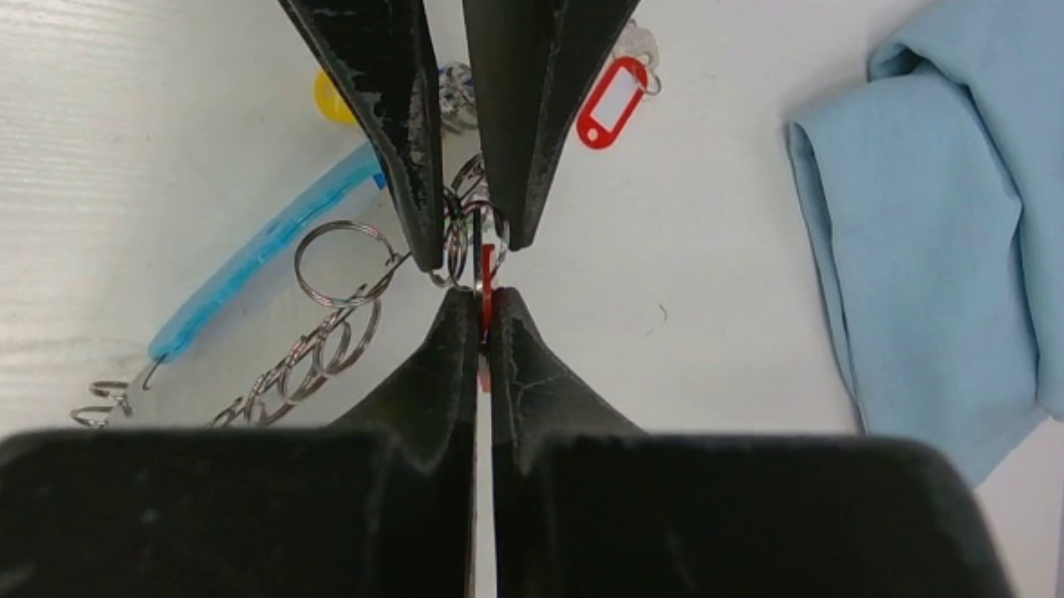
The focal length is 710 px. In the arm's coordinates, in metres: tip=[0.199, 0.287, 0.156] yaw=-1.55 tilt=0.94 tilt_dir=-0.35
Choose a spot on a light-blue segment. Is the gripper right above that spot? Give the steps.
Light-blue segment: pixel (252, 259)
Spot straight below the gripper: (327, 253)
Gap right in the image ≈ -0.029 m
Gap up in the image ≈ 0.000 m
Image right, in the arm's axes = (cos(yaw), sin(yaw)) = (cos(-1.55), sin(-1.55)) = (0.021, -1.000)
Image up, in the arm's axes = (-sin(yaw), cos(yaw)) = (1.000, 0.021)
Move = gap right × image right + gap up × image up = -0.029 × (0.021, -1.000) + 0.000 × (1.000, 0.021) = (-0.001, 0.029) m
New position = tip + move = (0.199, 0.287) + (-0.001, 0.029) = (0.198, 0.316) m
Length of the move = √((-0.001)² + 0.029²) = 0.029 m
Lined up (within 0.02 m)? 0.029 ≥ 0.02, so no
